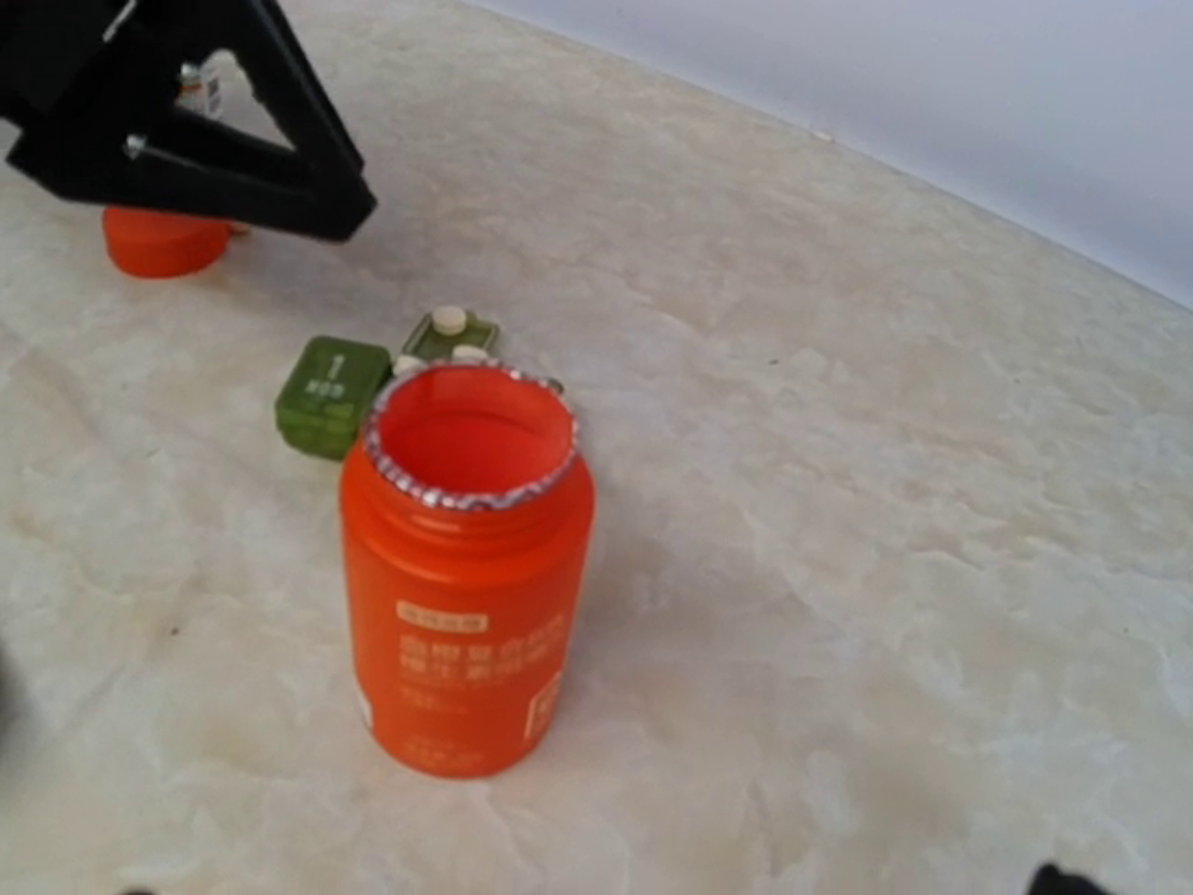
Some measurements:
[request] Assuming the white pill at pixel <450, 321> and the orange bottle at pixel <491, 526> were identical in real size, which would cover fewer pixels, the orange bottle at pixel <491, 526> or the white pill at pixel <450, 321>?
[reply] the white pill
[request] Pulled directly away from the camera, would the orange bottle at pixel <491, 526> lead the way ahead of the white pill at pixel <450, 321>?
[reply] no
